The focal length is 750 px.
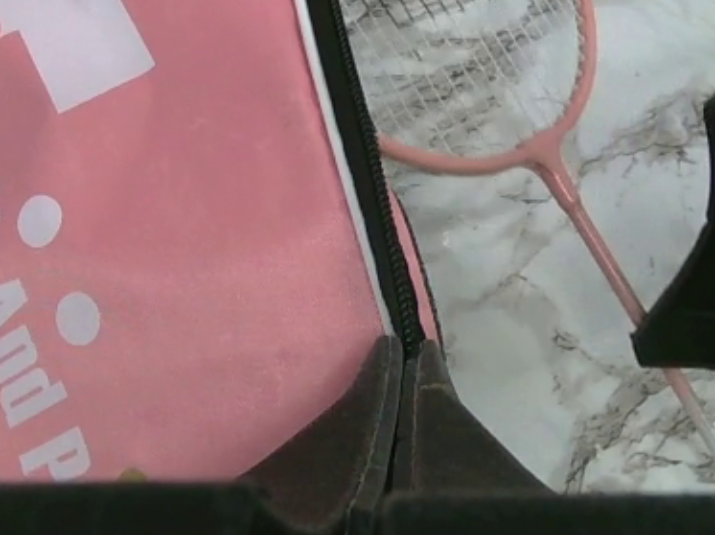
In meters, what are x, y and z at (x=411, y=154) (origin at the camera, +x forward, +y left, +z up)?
(0.338, -0.025, 0.051)

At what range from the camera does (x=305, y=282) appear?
0.150 meters

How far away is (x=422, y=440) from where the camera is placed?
0.094 metres

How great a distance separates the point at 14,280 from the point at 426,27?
0.836 feet

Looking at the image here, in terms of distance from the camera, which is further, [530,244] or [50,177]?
[530,244]

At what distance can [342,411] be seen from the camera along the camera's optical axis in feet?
0.351

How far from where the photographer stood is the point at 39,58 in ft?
0.544

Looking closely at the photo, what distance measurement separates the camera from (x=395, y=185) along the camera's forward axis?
334 millimetres

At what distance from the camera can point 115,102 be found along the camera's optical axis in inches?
6.40

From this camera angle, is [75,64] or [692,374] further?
[692,374]

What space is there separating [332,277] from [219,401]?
0.106ft

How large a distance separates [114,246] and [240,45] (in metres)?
0.049

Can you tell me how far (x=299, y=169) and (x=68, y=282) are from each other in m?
0.052

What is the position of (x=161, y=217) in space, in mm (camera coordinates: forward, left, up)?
(157, 39, 10)

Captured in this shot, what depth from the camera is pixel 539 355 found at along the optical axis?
0.334 meters

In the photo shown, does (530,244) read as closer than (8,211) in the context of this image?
No

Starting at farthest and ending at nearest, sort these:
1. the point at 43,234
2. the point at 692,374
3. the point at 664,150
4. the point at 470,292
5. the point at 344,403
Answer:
the point at 664,150
the point at 692,374
the point at 470,292
the point at 43,234
the point at 344,403

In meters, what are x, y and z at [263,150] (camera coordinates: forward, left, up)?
(0.156, 0.019, 0.024)

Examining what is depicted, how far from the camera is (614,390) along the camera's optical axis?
0.342m

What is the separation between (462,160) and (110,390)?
22.8cm

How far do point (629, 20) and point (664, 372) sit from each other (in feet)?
0.654

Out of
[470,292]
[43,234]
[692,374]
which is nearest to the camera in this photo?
[43,234]

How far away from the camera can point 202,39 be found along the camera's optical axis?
0.533 feet
